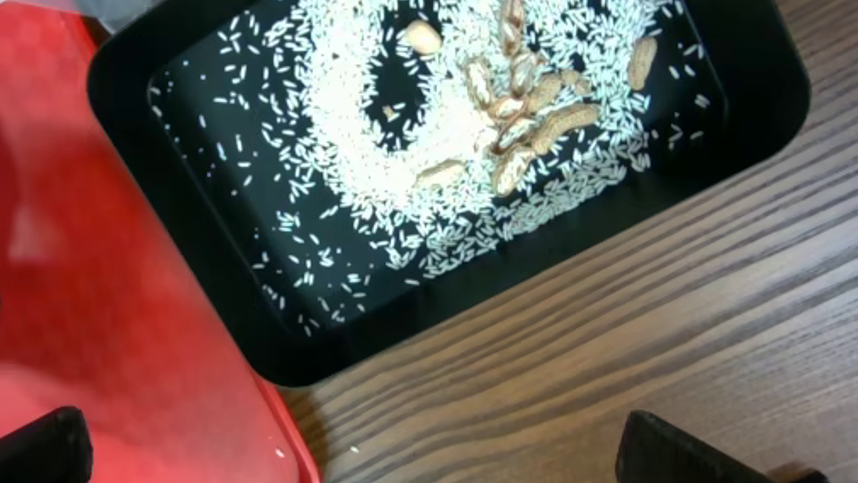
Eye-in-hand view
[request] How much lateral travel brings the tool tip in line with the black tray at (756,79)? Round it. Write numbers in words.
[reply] seven inches right
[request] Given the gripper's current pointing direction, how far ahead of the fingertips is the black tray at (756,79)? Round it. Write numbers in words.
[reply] seven inches
